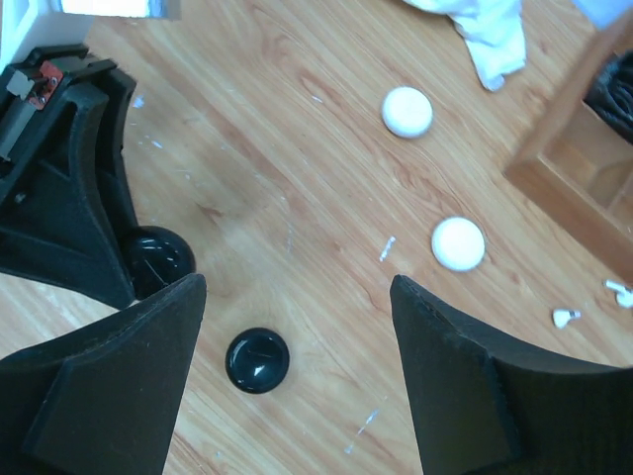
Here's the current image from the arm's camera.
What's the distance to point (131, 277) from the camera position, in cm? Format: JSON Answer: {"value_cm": 21.6}
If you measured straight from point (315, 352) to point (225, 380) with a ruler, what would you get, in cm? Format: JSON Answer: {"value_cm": 7.4}
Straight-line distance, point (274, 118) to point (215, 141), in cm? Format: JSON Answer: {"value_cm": 5.9}
